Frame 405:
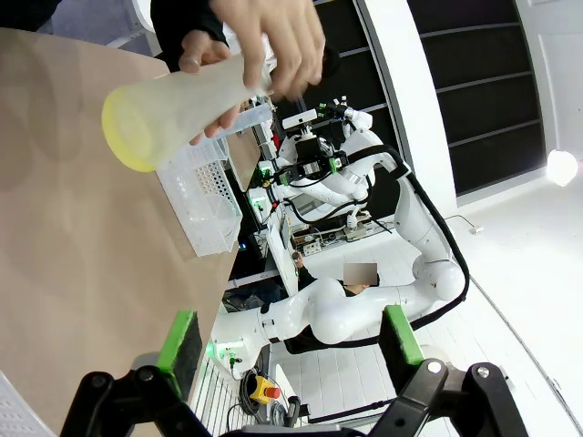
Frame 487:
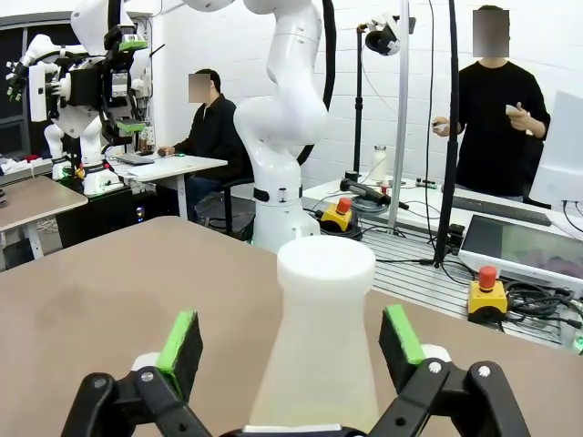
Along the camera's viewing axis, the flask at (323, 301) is 0.15 m out.
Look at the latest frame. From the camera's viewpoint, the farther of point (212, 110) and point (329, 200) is point (212, 110).
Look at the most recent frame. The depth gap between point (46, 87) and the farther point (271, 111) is 0.34 m.
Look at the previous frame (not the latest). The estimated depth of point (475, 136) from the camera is 4.43 m.
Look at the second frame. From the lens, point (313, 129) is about 0.64 m away.
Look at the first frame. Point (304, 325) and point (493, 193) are 5.15 m apart.
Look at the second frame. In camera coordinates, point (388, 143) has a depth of 2.52 m.
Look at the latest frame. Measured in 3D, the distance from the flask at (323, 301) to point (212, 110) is 2.28 m.
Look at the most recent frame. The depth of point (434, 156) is 2.32 m.
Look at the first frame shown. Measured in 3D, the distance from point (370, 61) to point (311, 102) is 1.05 m.
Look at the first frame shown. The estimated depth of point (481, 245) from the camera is 3.79 m.
